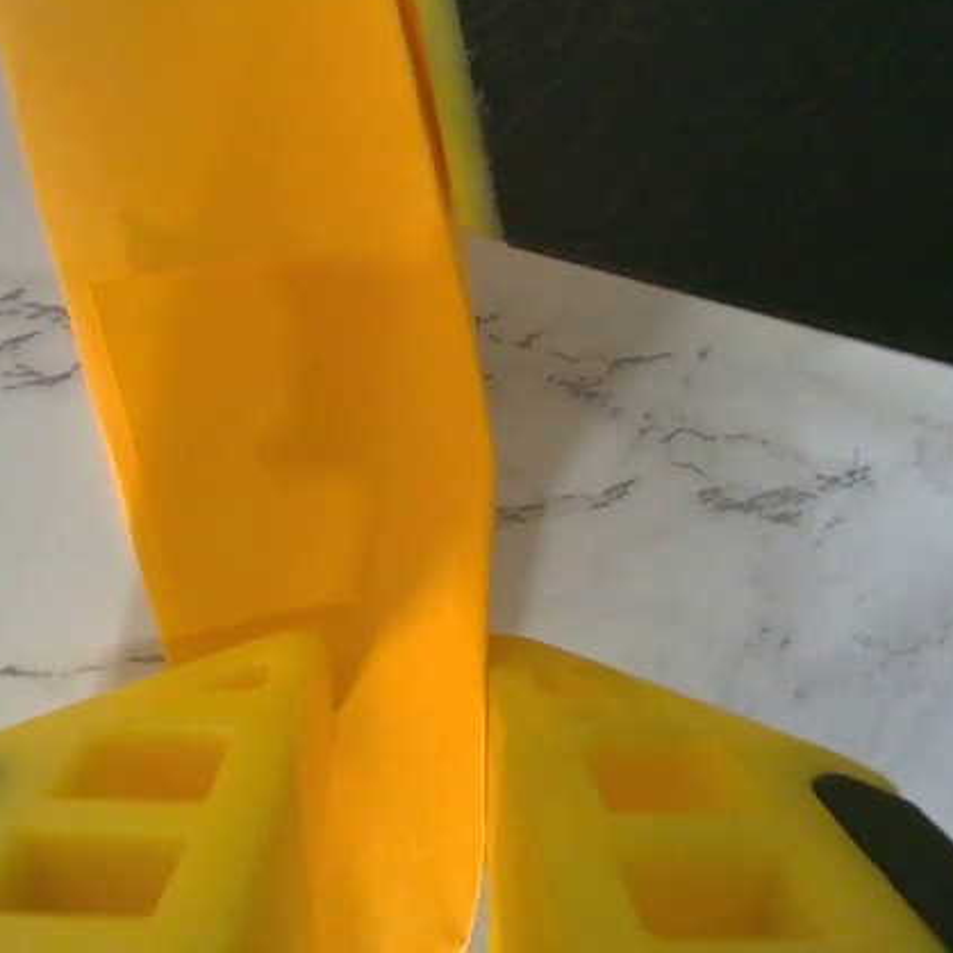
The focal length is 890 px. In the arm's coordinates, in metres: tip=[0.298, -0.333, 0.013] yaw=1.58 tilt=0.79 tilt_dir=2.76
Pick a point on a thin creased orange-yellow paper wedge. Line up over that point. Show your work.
Thin creased orange-yellow paper wedge: at (199, 26)
Where the gripper would land: (397, 679)
Offset right in the image ≈ -0.026 m
Offset up in the image ≈ 0.068 m
Image right, in the arm's axes = (cos(yaw), sin(yaw)) = (cos(1.58), sin(1.58)) = (-0.009, 1.000)
Image up, in the arm's axes = (-sin(yaw), cos(yaw)) = (-1.000, -0.009)
Move = offset right * image right + offset up * image up = -0.026 * (-0.009, 1.000) + 0.068 * (-1.000, -0.009) = (-0.068, -0.027) m
Target = tip + move = (0.298, -0.333) + (-0.068, -0.027) = (0.230, -0.360) m
Distance to move = sqrt((-0.068)^2 + (-0.027)^2) = 0.073 m
Lined up to begin with (within 0.02 m)? 0.073 >= 0.02, so no
